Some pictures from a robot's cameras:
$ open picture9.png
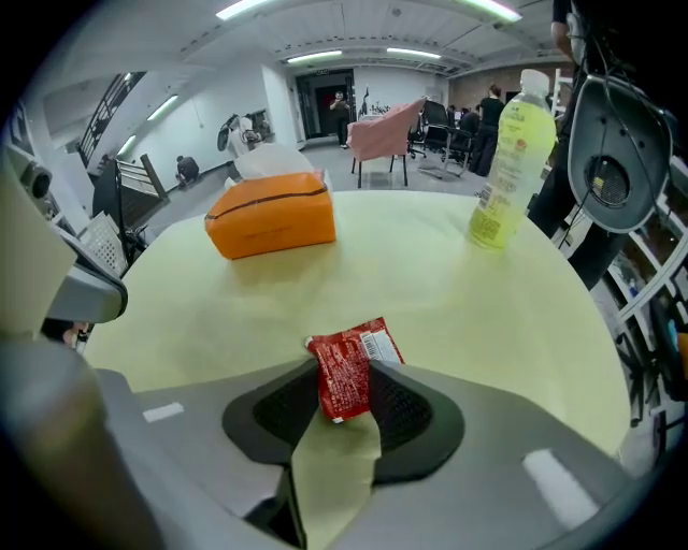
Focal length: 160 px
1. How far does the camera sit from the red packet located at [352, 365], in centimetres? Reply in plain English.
In this image, the depth of the red packet located at [352, 365] is roughly 11 cm.
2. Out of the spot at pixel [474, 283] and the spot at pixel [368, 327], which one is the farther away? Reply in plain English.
Between the spot at pixel [474, 283] and the spot at pixel [368, 327], the more distant from the lens is the spot at pixel [474, 283].
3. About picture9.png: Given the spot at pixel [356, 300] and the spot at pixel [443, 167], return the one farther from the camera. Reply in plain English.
Comparing the spot at pixel [443, 167] and the spot at pixel [356, 300], the more distant object is the spot at pixel [443, 167].
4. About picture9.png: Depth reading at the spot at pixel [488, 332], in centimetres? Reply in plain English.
The distance from the camera to the spot at pixel [488, 332] comes out to 11 cm.
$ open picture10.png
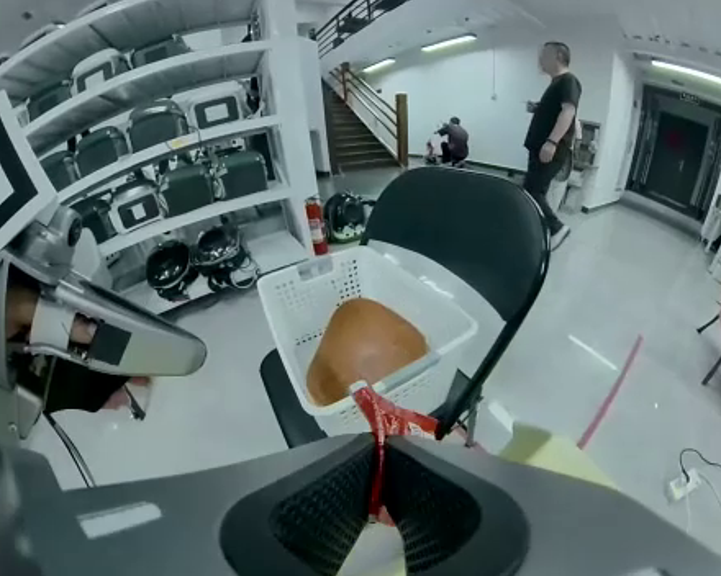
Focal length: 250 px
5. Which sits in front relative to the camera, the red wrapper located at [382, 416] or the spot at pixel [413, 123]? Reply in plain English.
Measured from the camera, the closer of the red wrapper located at [382, 416] and the spot at pixel [413, 123] is the red wrapper located at [382, 416].
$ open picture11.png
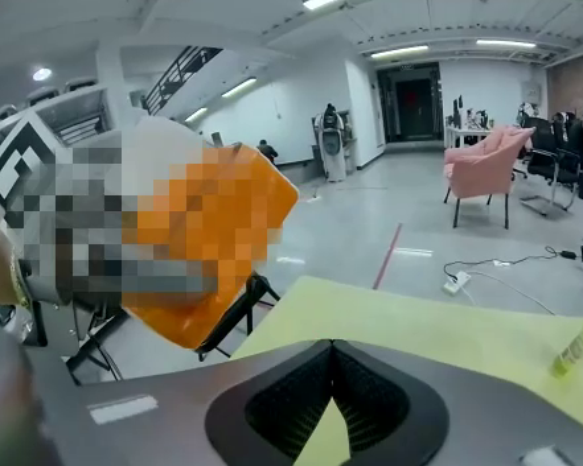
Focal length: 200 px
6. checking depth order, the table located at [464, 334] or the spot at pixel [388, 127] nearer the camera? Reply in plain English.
Checking the table located at [464, 334] against the spot at pixel [388, 127], the one with less depth is the table located at [464, 334].
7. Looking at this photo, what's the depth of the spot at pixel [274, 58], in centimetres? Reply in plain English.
Along the camera's viewing axis, the spot at pixel [274, 58] is 382 cm out.
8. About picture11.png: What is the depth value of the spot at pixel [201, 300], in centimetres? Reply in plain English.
From where the picture was taken, the spot at pixel [201, 300] is about 14 cm away.
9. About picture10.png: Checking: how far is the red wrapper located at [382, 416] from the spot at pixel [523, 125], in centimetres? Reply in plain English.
Going straight from the red wrapper located at [382, 416] to the spot at pixel [523, 125] covers 467 cm.
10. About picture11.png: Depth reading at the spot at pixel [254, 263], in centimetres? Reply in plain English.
The z-distance from the camera to the spot at pixel [254, 263] is 16 cm.
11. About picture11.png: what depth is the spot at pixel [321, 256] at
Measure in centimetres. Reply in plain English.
The estimated depth of the spot at pixel [321, 256] from the camera is 159 cm.
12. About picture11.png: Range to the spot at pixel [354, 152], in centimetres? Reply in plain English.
The z-distance from the camera to the spot at pixel [354, 152] is 390 cm.
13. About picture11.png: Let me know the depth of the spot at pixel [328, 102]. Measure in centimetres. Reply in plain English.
The depth of the spot at pixel [328, 102] is 377 cm.
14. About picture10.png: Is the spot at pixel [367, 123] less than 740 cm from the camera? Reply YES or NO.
YES
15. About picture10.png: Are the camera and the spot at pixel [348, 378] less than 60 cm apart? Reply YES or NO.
YES
